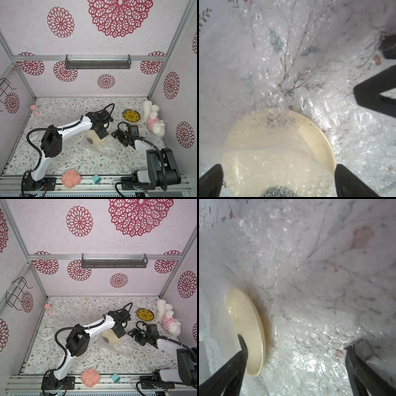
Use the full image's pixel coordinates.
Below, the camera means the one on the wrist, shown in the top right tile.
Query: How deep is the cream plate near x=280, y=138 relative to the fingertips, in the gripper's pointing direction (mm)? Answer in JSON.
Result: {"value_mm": 64}
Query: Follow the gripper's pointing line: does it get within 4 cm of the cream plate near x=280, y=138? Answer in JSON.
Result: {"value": true}
